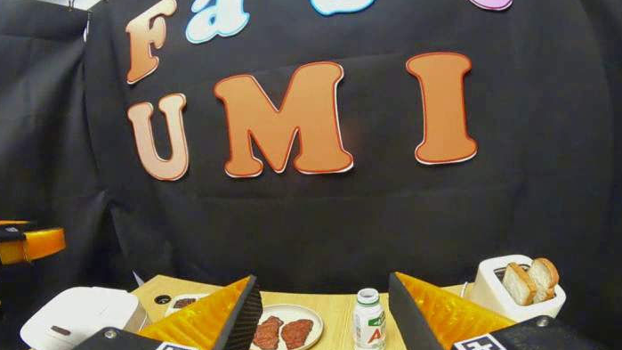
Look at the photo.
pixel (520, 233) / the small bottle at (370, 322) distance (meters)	0.579
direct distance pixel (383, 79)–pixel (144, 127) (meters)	0.782
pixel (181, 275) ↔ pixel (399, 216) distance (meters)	0.868
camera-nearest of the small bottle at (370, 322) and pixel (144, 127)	small bottle at (370, 322)
